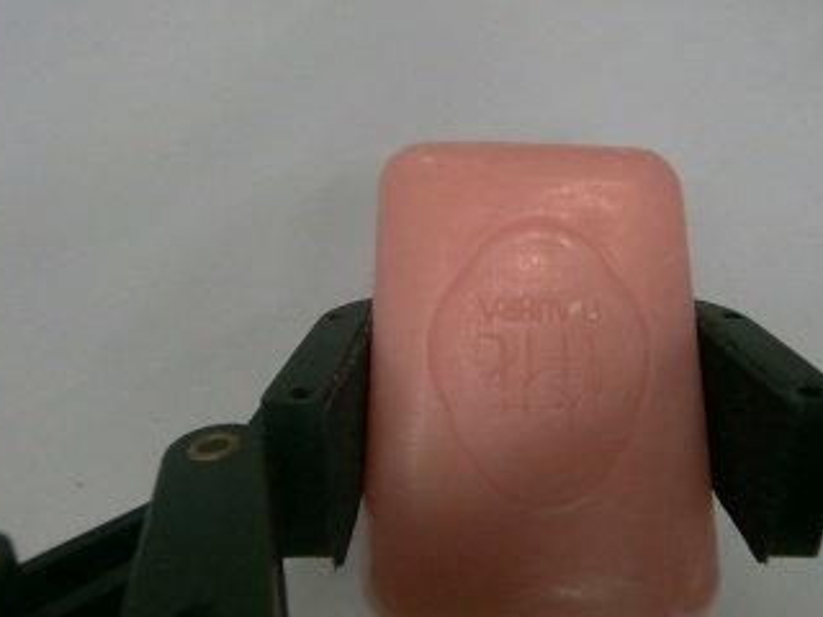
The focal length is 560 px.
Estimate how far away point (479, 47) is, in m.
0.141
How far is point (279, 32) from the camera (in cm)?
14.1
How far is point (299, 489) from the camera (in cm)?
6.9
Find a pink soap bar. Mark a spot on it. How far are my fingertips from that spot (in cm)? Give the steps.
Where the fingertips would meet: at (518, 340), depth ≈ 11.2 cm
Pink soap bar: at (538, 474), depth ≈ 7.6 cm
Forward = object depth − fingertip depth = 7.6 − 11.2 = -3.6 cm
Right of the fingertips ≈ -0.1 cm
Down from the fingertips ≈ 1.6 cm
Straight-line distance = √(forward² + right² + down²) = √((-3.6)² + (-0.1)² + 1.6²) = 3.9 cm
